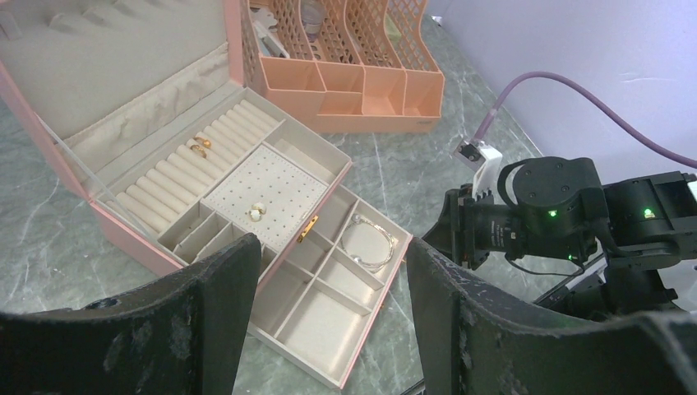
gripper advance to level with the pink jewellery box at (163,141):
20.3cm
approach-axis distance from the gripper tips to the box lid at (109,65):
19.2cm
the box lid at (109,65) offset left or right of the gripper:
left by 19.7cm
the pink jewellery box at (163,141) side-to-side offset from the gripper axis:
left by 19.3cm
